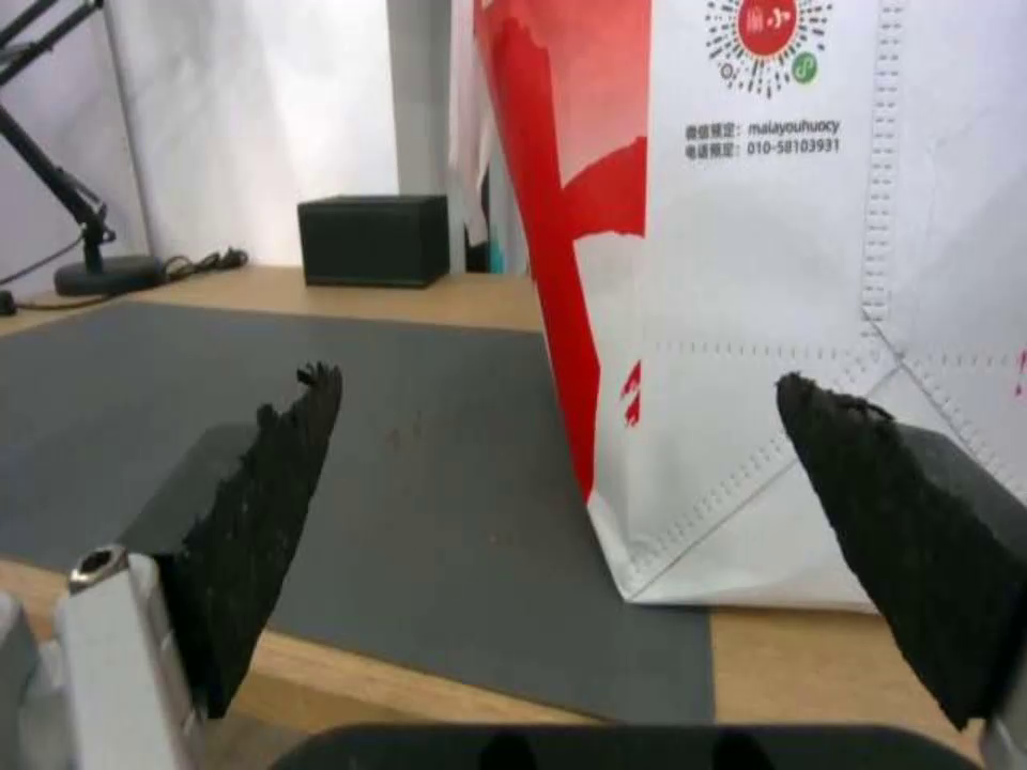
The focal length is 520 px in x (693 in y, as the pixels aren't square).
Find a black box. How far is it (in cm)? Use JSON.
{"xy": [365, 239], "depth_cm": 78.5}
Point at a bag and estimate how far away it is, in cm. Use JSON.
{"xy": [768, 188], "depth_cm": 21.4}
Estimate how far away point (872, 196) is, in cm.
20.7
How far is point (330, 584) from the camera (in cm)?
30.2
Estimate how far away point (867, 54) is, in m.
0.197
